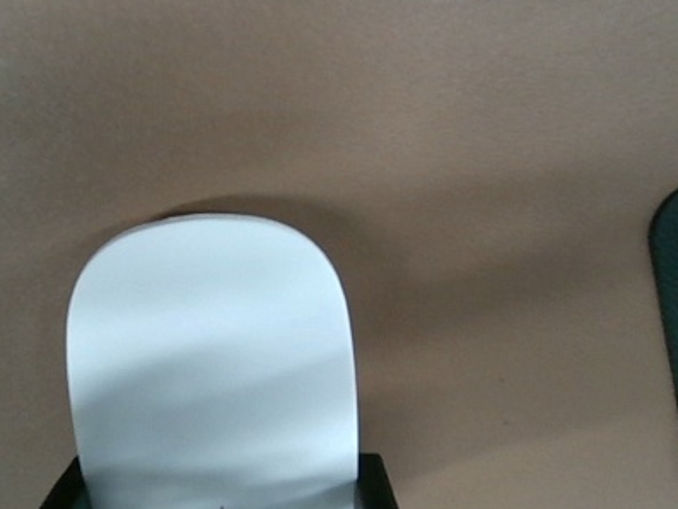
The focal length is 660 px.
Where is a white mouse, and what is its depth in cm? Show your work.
Position in the image: (214, 368)
Edge pixels: (75, 433), (355, 407)
Size in pixels = √((355 − 75)² + (433 − 407)²) = 281 px
Real size ≈ 6.0 cm
Distance from the camera = focal length × real size ÷ size in pixels = 660 × 6.0 ÷ 281 = 14.1 cm
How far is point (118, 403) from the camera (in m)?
0.138
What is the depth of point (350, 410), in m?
0.142
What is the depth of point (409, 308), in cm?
15.2
